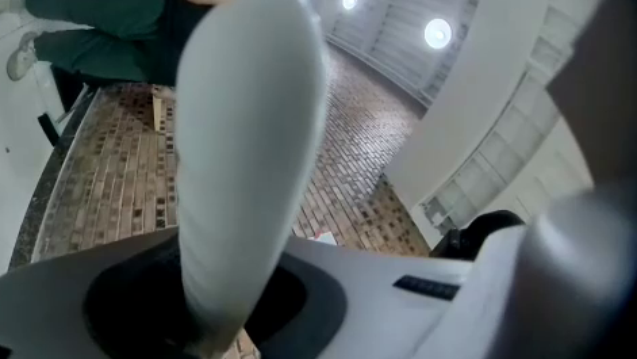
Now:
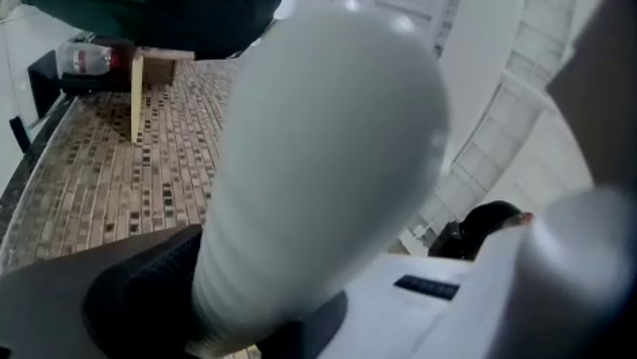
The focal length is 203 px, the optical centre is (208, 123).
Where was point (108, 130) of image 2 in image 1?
[132, 120]
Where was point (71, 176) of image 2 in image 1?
[99, 166]
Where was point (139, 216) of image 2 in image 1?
[165, 201]
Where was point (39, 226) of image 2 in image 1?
[73, 215]
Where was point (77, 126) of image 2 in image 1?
[102, 117]
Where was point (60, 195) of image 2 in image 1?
[90, 184]
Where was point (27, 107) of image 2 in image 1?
[53, 103]
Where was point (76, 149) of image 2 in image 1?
[103, 140]
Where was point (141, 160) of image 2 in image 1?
[164, 148]
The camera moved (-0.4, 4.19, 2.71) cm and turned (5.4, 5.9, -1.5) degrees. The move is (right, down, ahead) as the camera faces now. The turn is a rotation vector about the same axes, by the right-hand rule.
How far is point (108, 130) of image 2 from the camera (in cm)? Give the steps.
Same point in image 1: (132, 120)
Lens distortion: small
Without the rotation = (132, 120) rotated by (-5.4, -5.9, 1.5) degrees = (107, 137)
Disparity in y = 137 - 130 = 7 px, too small to triangulate
Depth ≈ 139.4 cm
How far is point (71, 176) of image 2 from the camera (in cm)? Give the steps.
Same point in image 1: (99, 166)
Lens distortion: too large to triangulate
Depth ≈ 99.6 cm
